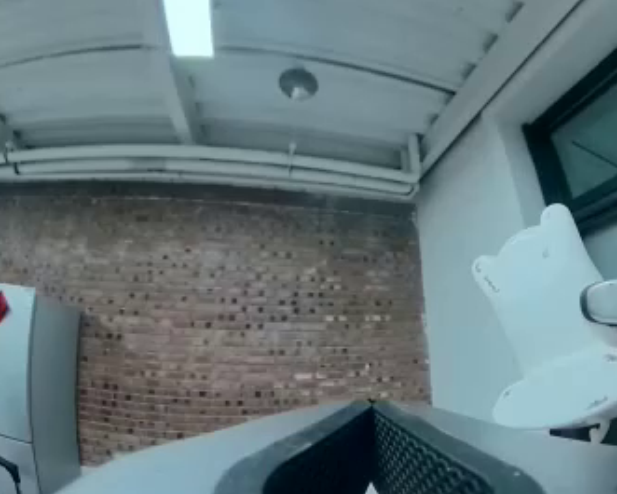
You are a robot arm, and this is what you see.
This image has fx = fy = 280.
Q1. Depth estimate for point (306, 211), please. Tell me briefly.
A1. About 7.4 feet from the camera.

Q2. Estimate the distance from the camera to point (355, 370). Tell me briefly.
A2. I'd estimate 6.2 feet.

Q3. Point (250, 228) — depth? Tell me briefly.
A3. 7.1 feet.

Q4. What's the camera depth reading for point (261, 224)? Tell me briefly.
A4. I'd say 7.1 feet.

Q5. How far away from the viewer does point (164, 194) sit? Tell me briefly.
A5. 7.1 feet from the camera.

Q6. Need to know if point (483, 226) is further from the camera than point (368, 261). (yes/no)
A6. No.

